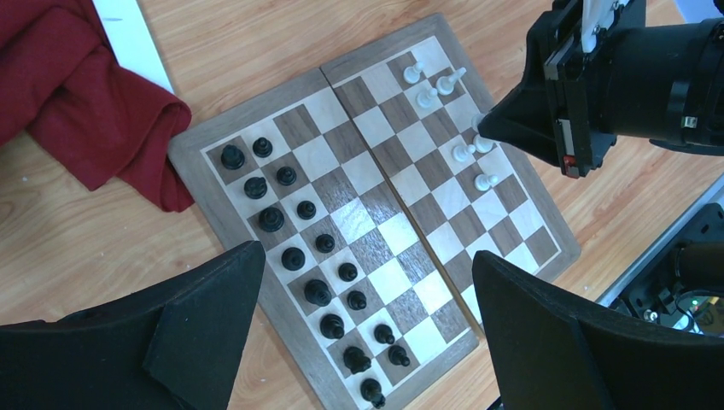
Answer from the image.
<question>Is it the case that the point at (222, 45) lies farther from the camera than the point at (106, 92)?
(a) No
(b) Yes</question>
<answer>(b)</answer>
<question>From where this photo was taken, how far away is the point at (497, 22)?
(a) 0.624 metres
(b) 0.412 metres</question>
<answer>(b)</answer>
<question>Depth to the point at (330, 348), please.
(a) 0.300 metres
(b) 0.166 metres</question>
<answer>(a)</answer>
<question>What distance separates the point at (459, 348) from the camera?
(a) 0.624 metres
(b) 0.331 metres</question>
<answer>(b)</answer>
